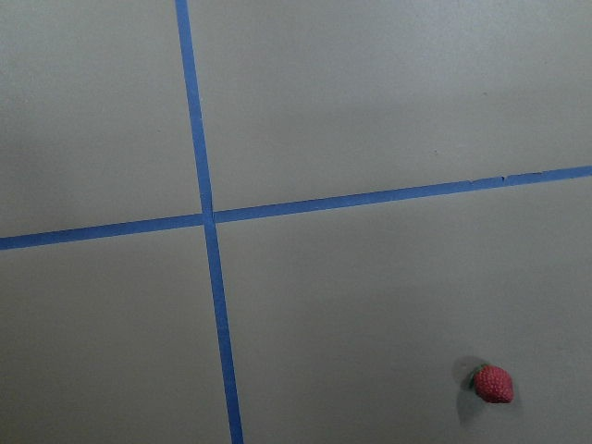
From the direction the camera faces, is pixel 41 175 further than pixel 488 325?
No

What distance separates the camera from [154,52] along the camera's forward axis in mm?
364

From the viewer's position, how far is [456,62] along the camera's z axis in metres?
0.389

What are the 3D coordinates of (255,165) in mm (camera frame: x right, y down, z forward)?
(-35, -51, 371)

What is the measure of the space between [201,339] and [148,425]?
83mm

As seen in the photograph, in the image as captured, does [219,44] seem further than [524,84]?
No

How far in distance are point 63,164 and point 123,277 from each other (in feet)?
0.350

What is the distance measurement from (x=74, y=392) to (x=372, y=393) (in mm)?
251

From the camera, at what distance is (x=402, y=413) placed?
14.93 inches

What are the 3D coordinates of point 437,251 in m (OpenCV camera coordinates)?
(0.127, 0.024, 0.385)

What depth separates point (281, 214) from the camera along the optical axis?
1.223 ft

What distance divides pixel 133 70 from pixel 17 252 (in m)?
0.178

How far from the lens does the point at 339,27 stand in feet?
1.245

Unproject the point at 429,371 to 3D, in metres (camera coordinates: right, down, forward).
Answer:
(0.118, 0.131, 0.382)

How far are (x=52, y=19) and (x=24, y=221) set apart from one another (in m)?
0.170

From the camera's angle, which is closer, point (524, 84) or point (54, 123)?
point (54, 123)

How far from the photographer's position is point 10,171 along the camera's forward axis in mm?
352

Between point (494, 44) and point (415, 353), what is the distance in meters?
0.289

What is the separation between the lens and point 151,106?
363mm

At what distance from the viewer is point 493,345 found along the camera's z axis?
38.8 cm

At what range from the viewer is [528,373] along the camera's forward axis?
39.1 cm
